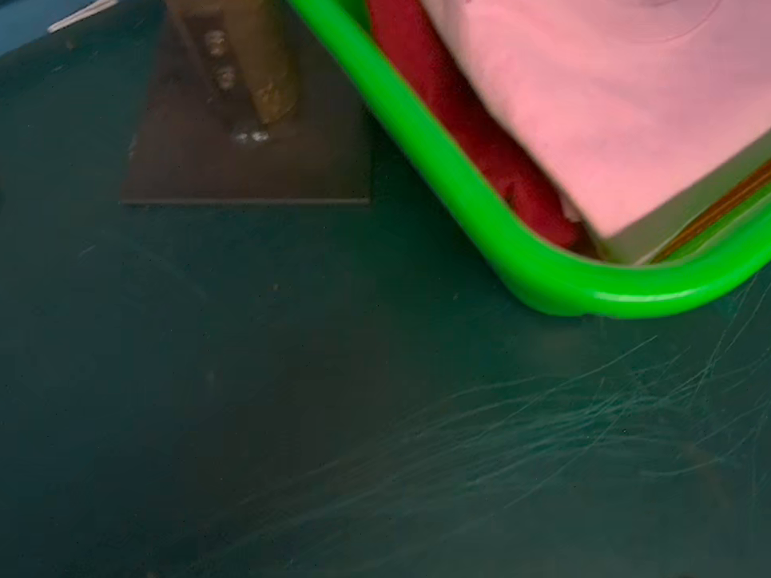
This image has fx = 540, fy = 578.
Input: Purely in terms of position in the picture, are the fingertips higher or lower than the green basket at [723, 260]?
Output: Lower.
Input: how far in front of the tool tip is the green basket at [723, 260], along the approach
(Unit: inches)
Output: About 4.0in.
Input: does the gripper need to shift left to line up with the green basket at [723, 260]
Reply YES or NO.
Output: NO
